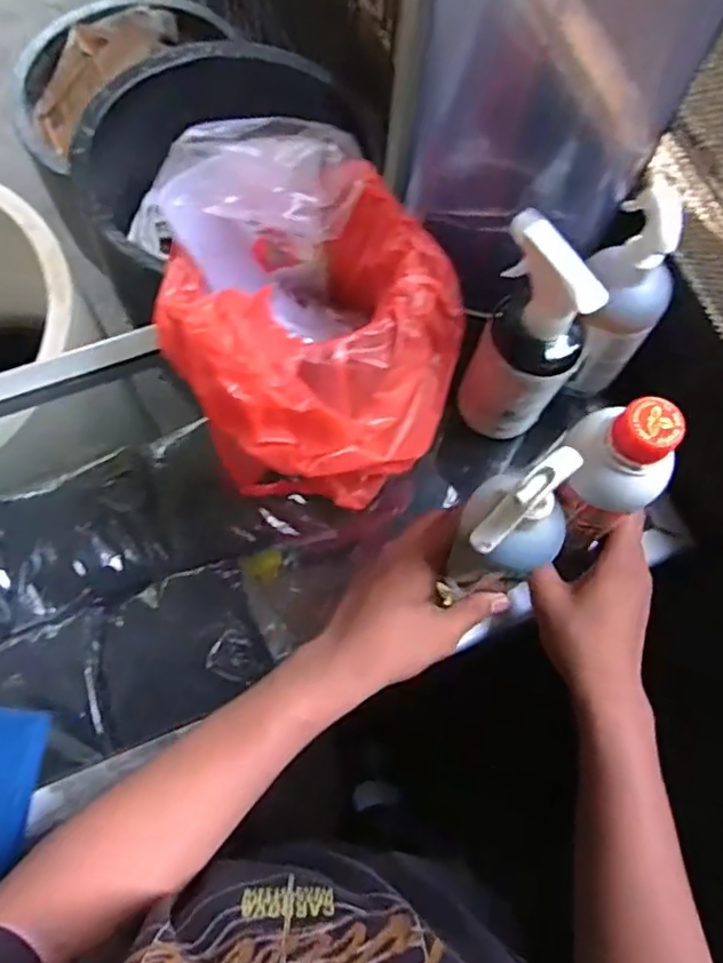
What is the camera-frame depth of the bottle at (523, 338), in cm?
50.6
